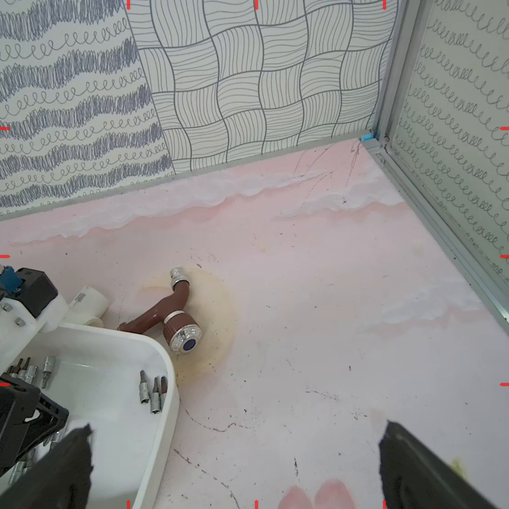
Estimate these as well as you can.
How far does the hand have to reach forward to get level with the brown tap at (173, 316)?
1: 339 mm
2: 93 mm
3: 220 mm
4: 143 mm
3
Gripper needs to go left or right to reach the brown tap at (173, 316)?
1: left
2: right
1
